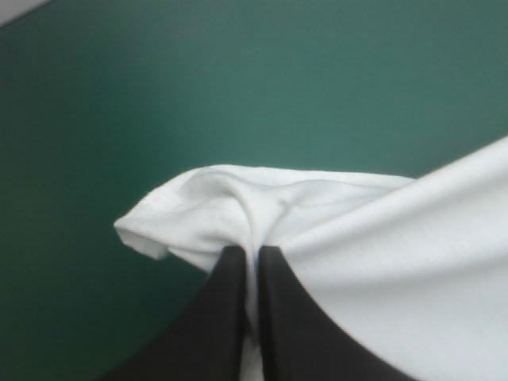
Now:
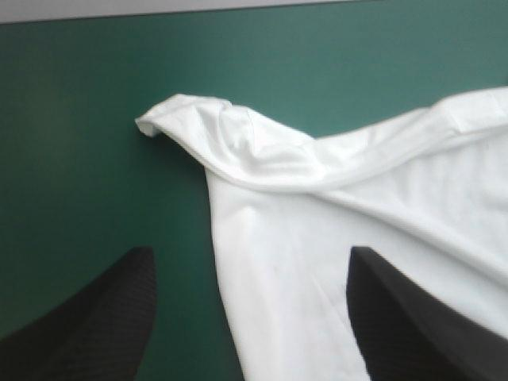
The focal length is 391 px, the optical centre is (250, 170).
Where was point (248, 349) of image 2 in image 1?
out of view
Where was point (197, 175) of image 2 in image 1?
out of view
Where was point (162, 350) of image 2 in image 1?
out of view
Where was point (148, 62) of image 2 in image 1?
out of view
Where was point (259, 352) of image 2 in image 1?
out of view
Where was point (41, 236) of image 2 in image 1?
out of view
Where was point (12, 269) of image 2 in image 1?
out of view
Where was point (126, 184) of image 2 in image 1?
out of view
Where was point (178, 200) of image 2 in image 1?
out of view
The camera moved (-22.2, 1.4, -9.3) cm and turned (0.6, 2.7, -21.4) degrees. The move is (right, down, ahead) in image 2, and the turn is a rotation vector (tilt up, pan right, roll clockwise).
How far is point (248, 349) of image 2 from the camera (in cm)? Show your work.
Same point in image 1: out of view, so can't triangulate
Depth ≈ 29.7 cm
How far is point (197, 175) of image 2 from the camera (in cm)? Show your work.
Same point in image 1: out of view, so can't triangulate
Depth ≈ 32.9 cm
